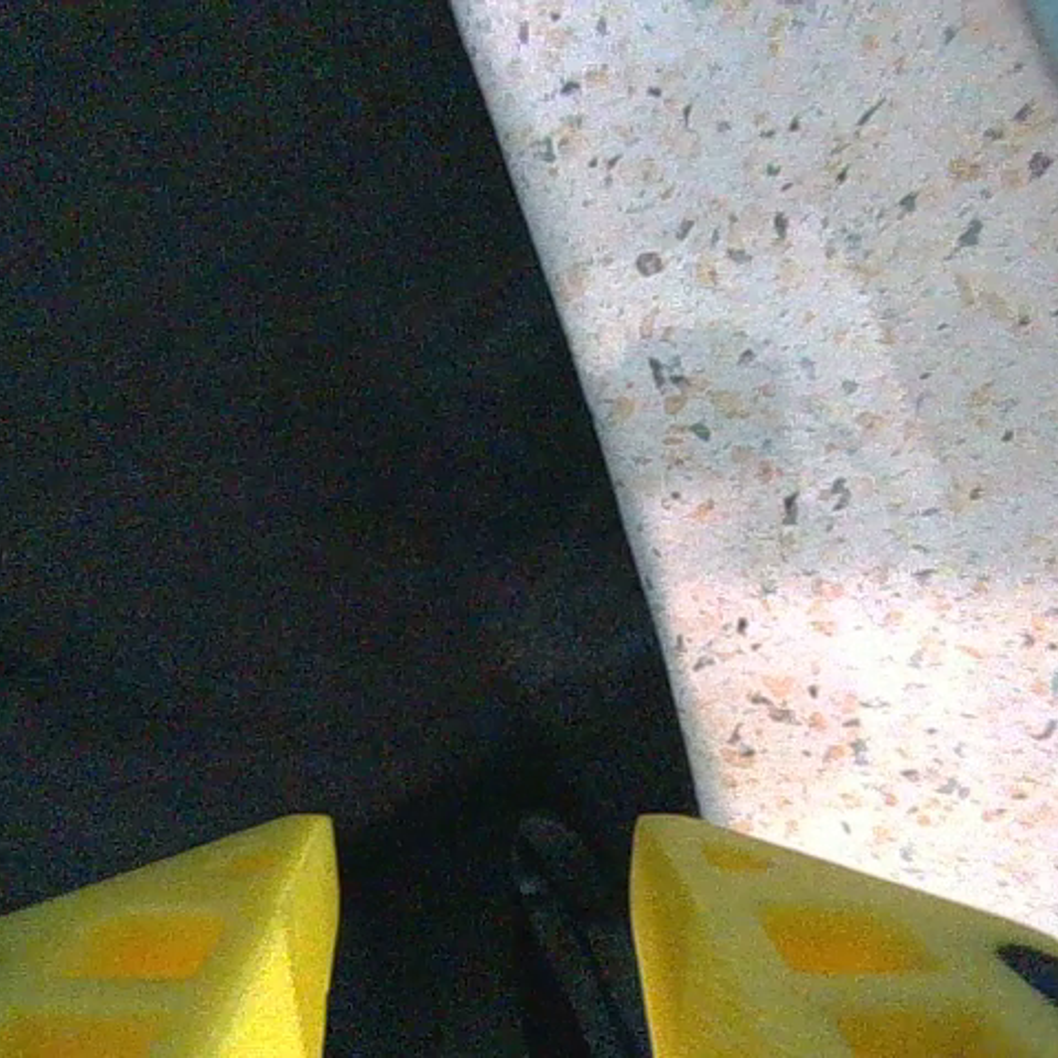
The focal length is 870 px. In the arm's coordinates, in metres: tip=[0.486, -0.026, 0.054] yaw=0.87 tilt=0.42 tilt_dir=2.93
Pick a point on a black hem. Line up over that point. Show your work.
Black hem: at (567, 926)
Where the gripper would land: (536, 743)
Offset right in the image ≈ 0.004 m
Offset up in the image ≈ -0.029 m
Image right, in the arm's axes = (cos(yaw), sin(yaw)) = (cos(0.87), sin(0.87)) = (0.645, 0.764)
Image up, in the arm's axes = (-sin(yaw), cos(yaw)) = (-0.764, 0.645)
Move = offset right · image right + offset up · image up = 0.004 · (0.645, 0.764) + (-0.029) · (-0.764, 0.645) = (0.025, -0.016) m
Goal = tip + move = (0.486, -0.026) + (0.025, -0.016) = (0.511, -0.042) m
Length of the move = √(0.025² + (-0.016)²) = 0.030 m
Lined up already (within 0.02 m)? 0.030 ≥ 0.02, so no
